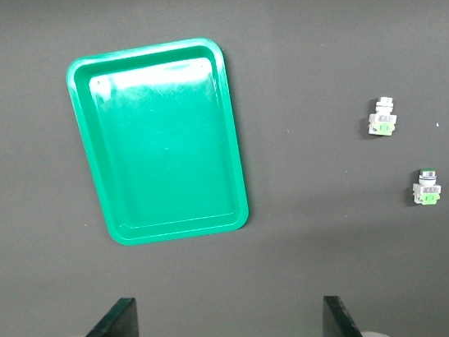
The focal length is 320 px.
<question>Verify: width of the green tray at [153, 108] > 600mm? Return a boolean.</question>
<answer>false</answer>
